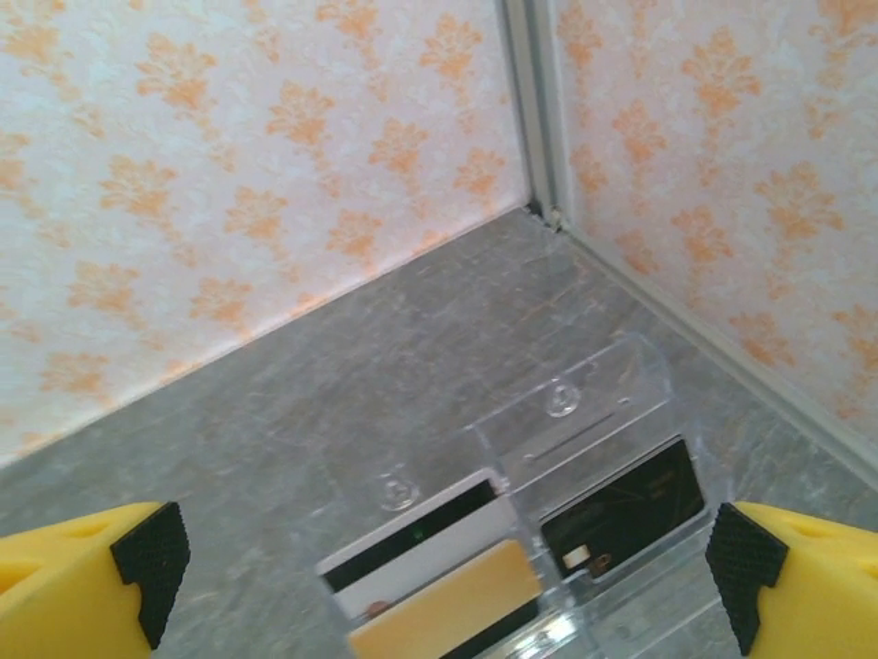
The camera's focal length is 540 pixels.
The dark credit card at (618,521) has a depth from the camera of twenty-six centimetres.
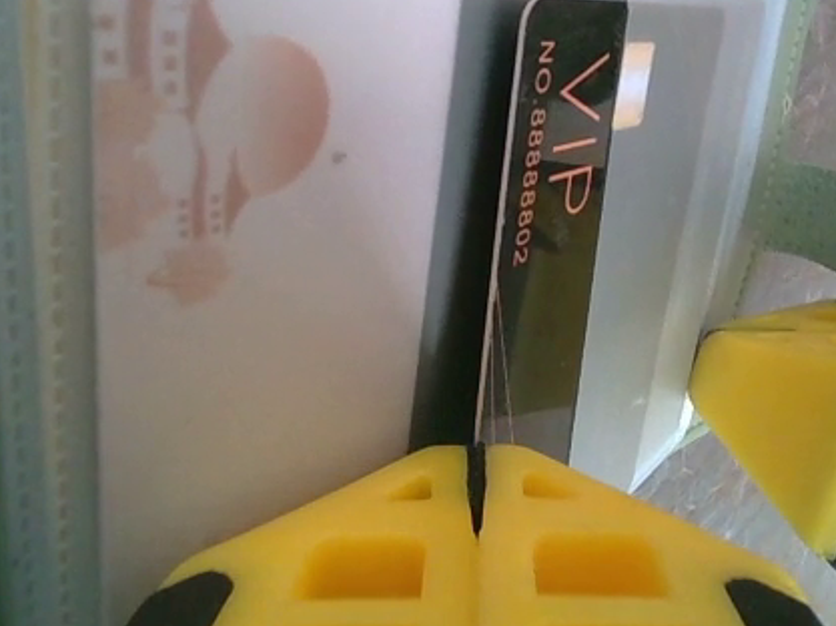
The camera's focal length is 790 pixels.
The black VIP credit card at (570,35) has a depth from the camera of eight centimetres.
